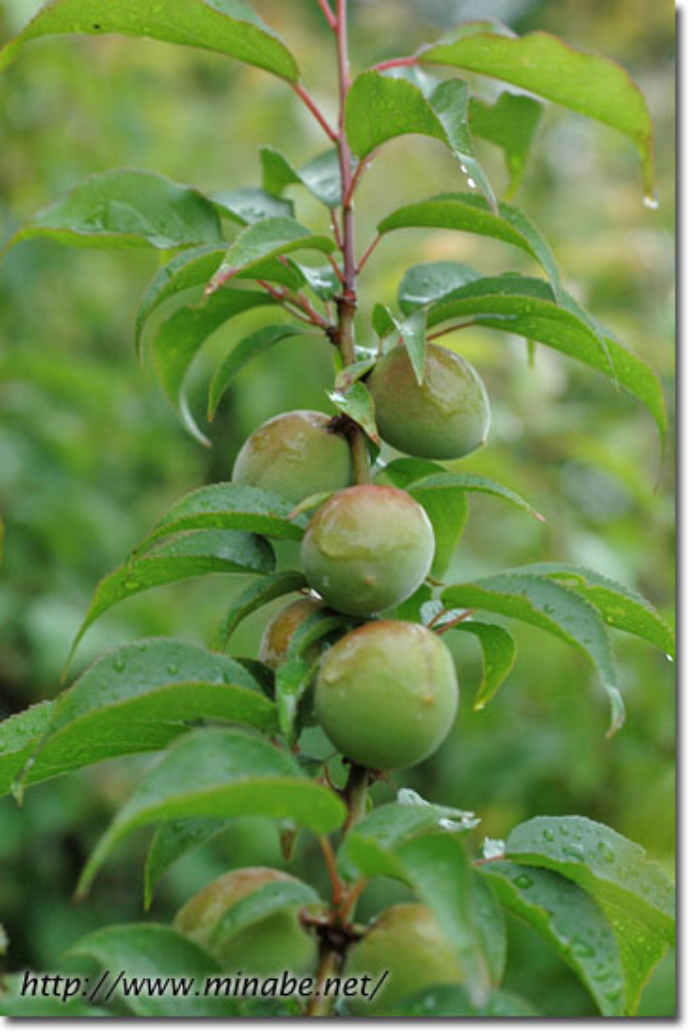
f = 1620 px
From the camera, how far is the unripe plum at pixel <386, 693>? (Unit: millimeters) No need to be exact.
Somewhere near 443 mm.
From the camera, how far is the green leaf at pixel <220, 789>? (Unit: millimeters) No need to be exact.
Somewhere near 383 mm.
Does the unripe plum at pixel <386, 693> fit in 76 mm of space side to side? (Y/N)
Y
